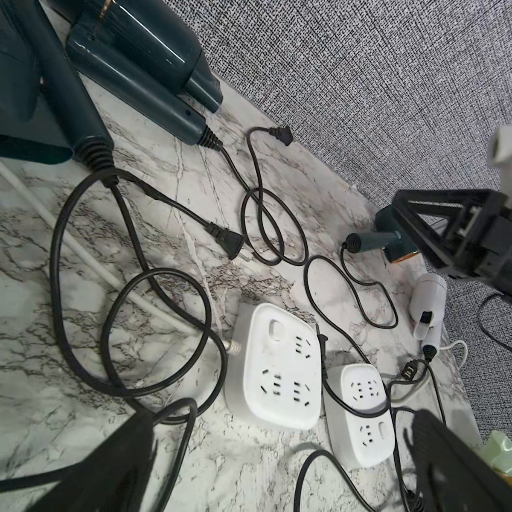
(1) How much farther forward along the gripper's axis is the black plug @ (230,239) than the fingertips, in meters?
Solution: 0.203 meters
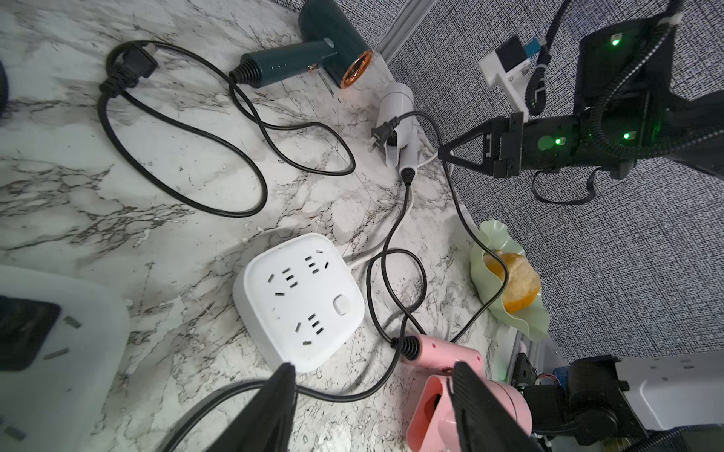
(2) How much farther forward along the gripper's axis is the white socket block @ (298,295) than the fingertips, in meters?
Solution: 0.097 meters
